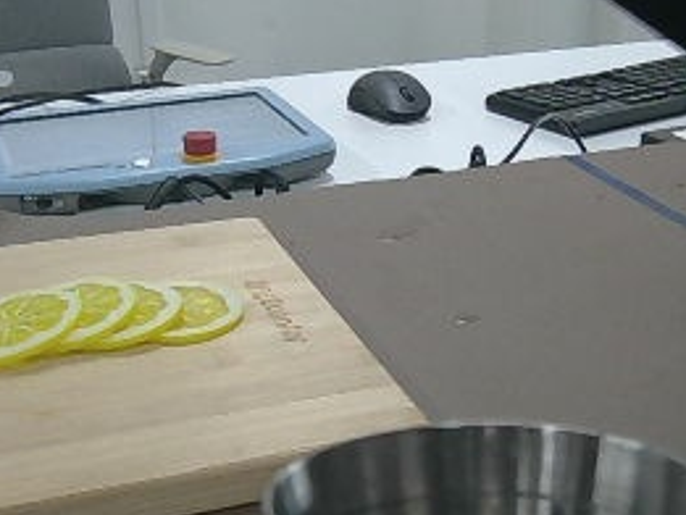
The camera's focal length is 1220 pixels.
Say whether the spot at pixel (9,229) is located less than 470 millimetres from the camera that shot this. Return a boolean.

false

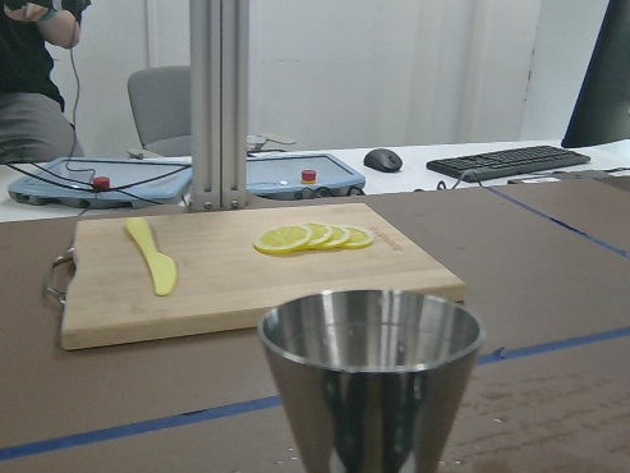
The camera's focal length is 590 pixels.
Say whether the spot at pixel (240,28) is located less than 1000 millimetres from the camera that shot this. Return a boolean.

true

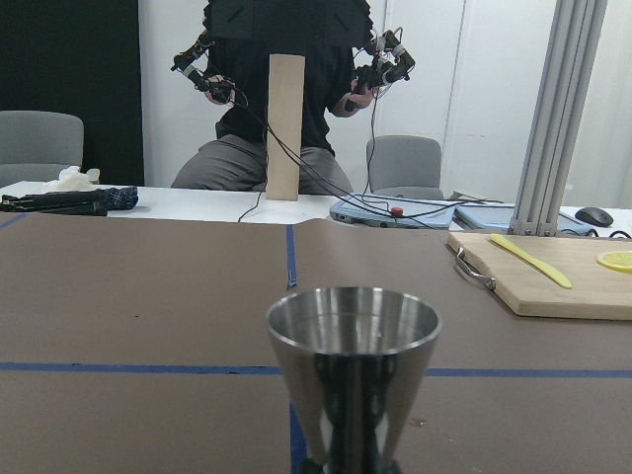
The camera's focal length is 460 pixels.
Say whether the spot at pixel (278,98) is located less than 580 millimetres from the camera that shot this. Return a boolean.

false

